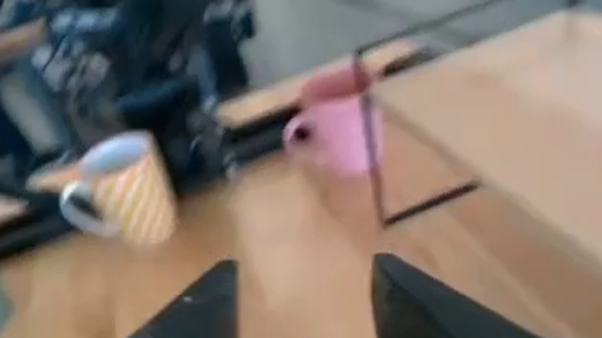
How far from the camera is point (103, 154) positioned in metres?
0.556

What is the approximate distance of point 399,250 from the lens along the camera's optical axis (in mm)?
482

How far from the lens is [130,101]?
567 mm

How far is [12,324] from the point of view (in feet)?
1.662

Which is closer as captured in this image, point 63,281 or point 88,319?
point 88,319

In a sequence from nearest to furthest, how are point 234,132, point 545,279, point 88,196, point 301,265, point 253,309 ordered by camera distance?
point 545,279 → point 253,309 → point 301,265 → point 88,196 → point 234,132

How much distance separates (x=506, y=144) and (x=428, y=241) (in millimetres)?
176

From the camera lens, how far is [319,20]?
136.63 inches

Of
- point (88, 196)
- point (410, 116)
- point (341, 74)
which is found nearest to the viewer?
point (410, 116)

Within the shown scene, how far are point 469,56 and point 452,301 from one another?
39.2cm

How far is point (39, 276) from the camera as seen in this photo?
22.32 inches

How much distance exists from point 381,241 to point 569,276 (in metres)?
0.155

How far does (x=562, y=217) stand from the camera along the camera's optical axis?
0.270 meters

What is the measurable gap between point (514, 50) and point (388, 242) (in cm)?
19.5

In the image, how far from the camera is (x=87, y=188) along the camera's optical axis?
52.7cm

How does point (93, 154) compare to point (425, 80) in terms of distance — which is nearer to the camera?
point (425, 80)

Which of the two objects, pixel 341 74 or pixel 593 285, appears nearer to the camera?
pixel 593 285

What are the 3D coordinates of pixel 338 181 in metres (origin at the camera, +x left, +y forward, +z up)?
(-0.041, 0.595, -0.015)

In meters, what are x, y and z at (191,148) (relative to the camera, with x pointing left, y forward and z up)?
(0.136, 0.636, 0.025)

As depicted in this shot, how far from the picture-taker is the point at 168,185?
63.1 centimetres

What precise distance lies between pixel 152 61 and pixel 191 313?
0.520m

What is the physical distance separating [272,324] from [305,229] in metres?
0.122

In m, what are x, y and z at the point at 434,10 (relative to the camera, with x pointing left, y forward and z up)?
(-0.777, 3.205, 0.930)
